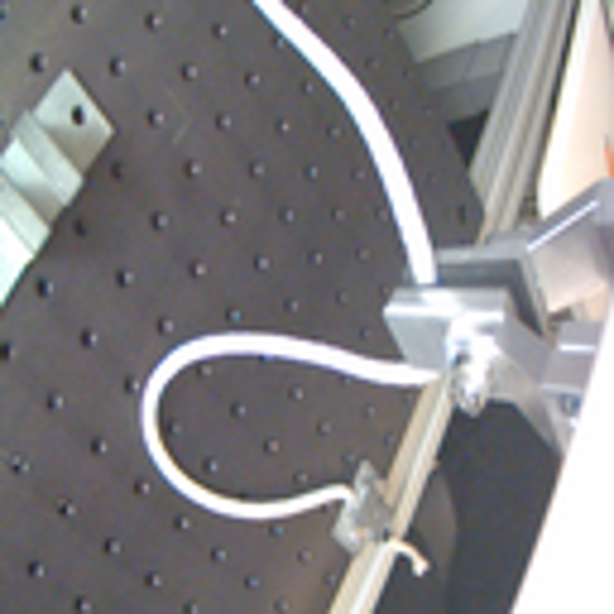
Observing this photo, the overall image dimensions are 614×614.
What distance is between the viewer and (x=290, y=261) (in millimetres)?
263

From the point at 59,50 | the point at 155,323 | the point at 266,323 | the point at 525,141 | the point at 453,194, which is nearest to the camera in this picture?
the point at 59,50

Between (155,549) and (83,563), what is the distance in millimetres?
34

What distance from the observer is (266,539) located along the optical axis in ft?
0.85

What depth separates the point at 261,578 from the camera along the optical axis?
25.6cm

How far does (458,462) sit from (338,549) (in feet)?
0.56

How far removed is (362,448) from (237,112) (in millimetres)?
161

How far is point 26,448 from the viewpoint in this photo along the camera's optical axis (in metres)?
0.18

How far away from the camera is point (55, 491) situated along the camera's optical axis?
19.2cm

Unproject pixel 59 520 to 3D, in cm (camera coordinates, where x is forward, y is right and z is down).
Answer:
(19.3, -10.3, 6.6)

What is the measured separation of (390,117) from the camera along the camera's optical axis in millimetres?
308

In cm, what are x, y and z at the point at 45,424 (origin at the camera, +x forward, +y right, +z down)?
(19.0, -10.6, 3.5)

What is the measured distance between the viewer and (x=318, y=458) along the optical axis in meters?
0.28

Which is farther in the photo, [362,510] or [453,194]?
[453,194]

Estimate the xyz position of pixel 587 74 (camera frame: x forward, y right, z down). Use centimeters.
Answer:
(42.0, 27.0, -16.9)

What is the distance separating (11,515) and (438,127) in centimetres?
30.7

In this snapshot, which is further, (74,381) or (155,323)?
(155,323)

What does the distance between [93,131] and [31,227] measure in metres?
0.05

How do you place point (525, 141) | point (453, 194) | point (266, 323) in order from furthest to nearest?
point (525, 141), point (453, 194), point (266, 323)

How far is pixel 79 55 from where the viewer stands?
0.19 meters

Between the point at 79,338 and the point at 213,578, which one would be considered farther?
the point at 213,578

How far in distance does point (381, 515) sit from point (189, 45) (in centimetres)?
22.3

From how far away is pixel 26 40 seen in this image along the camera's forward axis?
0.18 meters
